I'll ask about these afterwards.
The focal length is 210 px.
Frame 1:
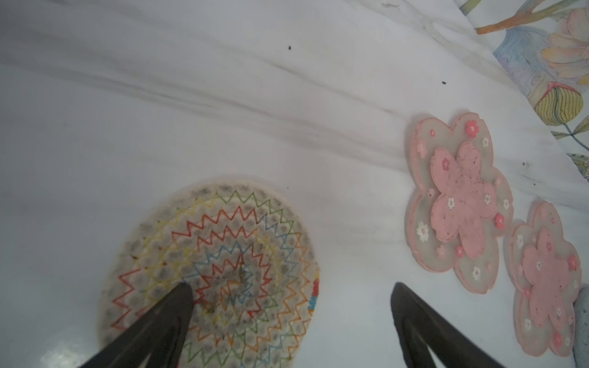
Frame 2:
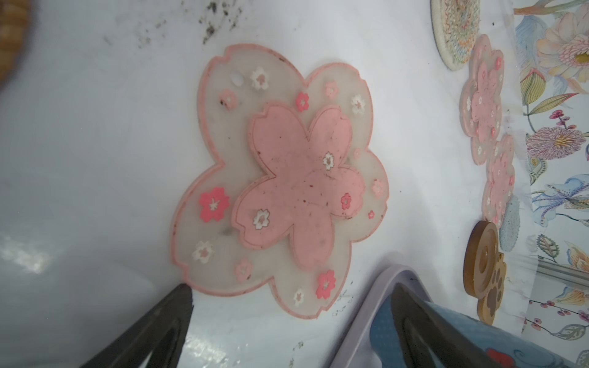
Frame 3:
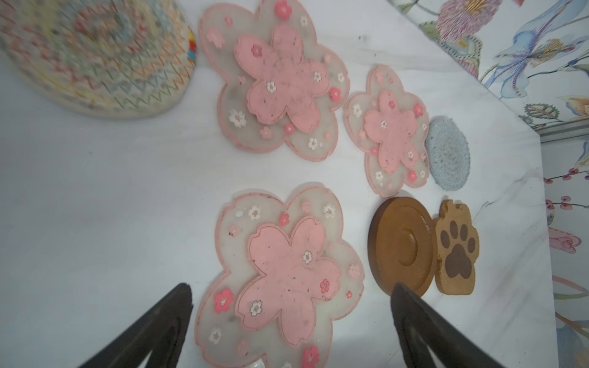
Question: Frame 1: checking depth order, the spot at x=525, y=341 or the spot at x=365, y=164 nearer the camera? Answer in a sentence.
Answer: Of the spot at x=525, y=341 and the spot at x=365, y=164, the lower depth value goes to the spot at x=365, y=164.

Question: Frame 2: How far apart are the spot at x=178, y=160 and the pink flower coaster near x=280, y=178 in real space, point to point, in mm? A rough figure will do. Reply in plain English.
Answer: Straight-line distance, the spot at x=178, y=160 to the pink flower coaster near x=280, y=178: 53 mm.

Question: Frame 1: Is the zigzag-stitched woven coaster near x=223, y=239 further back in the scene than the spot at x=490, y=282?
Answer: No.

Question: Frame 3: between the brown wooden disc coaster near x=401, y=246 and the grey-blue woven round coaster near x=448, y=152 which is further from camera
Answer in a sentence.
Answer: Between the brown wooden disc coaster near x=401, y=246 and the grey-blue woven round coaster near x=448, y=152, the one lying at greater depth is the grey-blue woven round coaster.

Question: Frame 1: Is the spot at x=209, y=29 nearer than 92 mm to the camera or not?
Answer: No.

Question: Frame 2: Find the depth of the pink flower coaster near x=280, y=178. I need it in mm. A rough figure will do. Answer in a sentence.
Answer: Measured from the camera, the pink flower coaster near x=280, y=178 is 120 mm away.

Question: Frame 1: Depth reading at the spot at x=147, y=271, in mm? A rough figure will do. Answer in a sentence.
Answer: The distance from the camera to the spot at x=147, y=271 comes out to 97 mm.

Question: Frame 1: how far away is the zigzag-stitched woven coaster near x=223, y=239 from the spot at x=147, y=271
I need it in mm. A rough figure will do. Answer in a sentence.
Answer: The Euclidean distance from the spot at x=147, y=271 to the zigzag-stitched woven coaster near x=223, y=239 measures 36 mm.

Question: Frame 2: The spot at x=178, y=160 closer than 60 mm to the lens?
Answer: No.

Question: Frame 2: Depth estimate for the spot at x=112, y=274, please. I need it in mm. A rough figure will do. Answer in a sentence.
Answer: The depth of the spot at x=112, y=274 is 82 mm.

